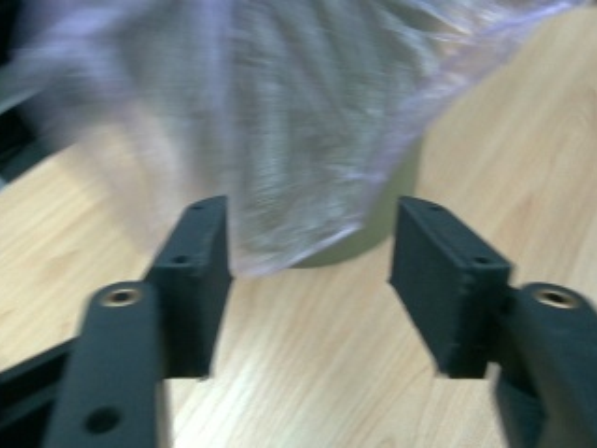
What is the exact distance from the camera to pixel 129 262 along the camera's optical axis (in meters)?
0.322

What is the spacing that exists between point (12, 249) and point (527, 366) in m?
0.425

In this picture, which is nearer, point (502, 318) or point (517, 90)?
point (502, 318)

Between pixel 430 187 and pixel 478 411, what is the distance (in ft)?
0.551

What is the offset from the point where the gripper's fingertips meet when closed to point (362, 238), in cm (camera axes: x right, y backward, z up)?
(3.9, -16.5, -0.7)

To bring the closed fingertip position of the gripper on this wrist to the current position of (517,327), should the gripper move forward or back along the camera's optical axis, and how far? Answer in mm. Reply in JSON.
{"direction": "back", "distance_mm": 40}

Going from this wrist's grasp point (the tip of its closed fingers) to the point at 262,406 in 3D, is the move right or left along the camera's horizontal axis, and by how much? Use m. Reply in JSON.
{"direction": "left", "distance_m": 0.025}

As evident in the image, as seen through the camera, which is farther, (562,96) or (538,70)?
(538,70)

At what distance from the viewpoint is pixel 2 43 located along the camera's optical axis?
1.698m

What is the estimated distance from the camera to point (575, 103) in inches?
14.07

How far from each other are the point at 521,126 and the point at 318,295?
9.25 inches

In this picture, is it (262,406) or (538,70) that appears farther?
(538,70)

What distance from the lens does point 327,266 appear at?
28.4 centimetres

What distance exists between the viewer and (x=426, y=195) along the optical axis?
1.036 ft

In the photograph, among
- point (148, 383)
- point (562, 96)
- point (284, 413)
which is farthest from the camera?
point (562, 96)

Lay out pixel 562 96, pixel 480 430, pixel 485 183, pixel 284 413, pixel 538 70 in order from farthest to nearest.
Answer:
pixel 538 70, pixel 562 96, pixel 485 183, pixel 284 413, pixel 480 430

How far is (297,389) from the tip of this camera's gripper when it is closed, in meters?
0.149

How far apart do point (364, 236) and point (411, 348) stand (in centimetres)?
7.8

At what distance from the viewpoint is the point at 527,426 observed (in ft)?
0.217

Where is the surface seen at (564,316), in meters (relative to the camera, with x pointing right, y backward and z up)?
(0.044, -0.069, -0.015)

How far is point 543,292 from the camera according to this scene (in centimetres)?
7.5

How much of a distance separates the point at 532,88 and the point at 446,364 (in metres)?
0.386

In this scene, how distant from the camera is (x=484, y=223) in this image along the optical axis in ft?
0.942

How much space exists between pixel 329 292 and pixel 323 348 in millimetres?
40

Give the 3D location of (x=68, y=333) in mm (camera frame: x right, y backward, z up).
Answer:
(-167, -284, -79)

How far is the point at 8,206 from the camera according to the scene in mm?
414

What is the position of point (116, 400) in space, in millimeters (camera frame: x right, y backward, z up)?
(-22, -49, -22)
